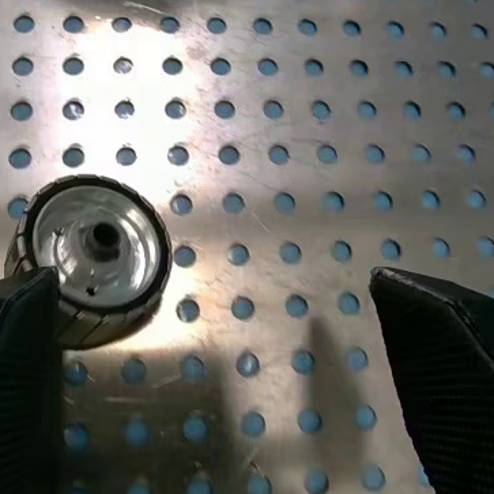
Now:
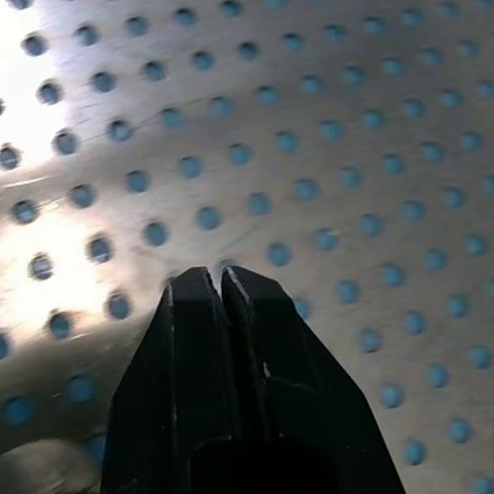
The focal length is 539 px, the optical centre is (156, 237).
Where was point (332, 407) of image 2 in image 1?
on the gripper
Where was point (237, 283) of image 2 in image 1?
on the gripper
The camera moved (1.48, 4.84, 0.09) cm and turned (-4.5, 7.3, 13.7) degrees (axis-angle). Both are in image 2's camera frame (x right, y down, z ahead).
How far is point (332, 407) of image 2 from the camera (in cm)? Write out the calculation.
In image 1: it moves with the camera, so can't triangulate
Depth: about 6.5 cm
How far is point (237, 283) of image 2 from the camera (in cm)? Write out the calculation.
In image 1: it moves with the camera, so can't triangulate
Depth: about 9.5 cm
